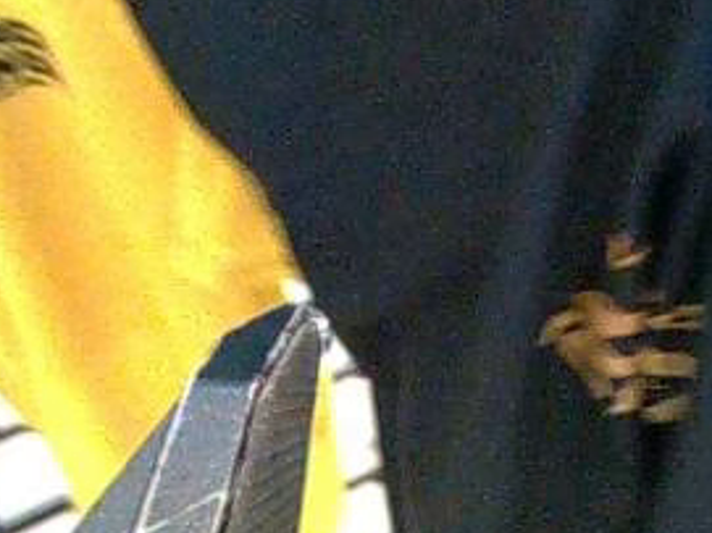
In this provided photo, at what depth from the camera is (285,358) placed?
0.317 ft

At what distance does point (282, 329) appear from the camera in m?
0.10

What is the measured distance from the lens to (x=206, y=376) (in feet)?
0.31

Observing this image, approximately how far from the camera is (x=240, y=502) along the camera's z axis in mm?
81
